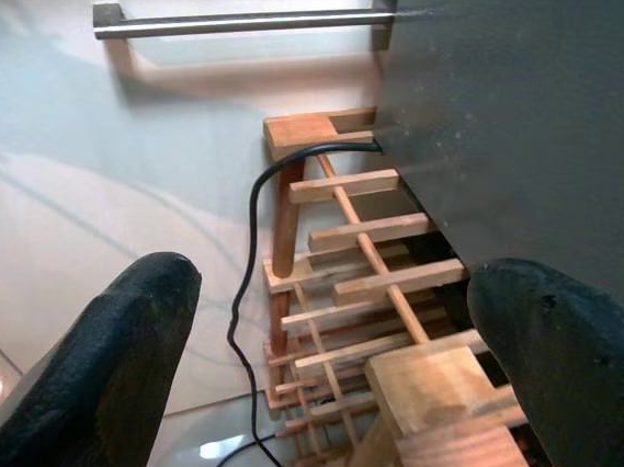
Operator: Point <160, 327>: more than 4cm from the lens or not?
Options: Yes | No
Robot: Yes
Operator: How far is point <546, 273> from where the picture was taken?
Options: 3.6cm | 8.2cm | 2.4cm | 5.4cm
Robot: 8.2cm
Operator: Of point <74, 128> and point <127, 367>, which sits deeper in the scene?
Options: point <127, 367> | point <74, 128>
Robot: point <74, 128>
Operator: Give the depth of point <84, 27> relative to the camera.
Options: 25.9cm | 42.4cm
Robot: 25.9cm
Operator: Hey, which is nearer the camera, point <157, 304> or point <44, 60>?
Options: point <157, 304> | point <44, 60>
Robot: point <157, 304>
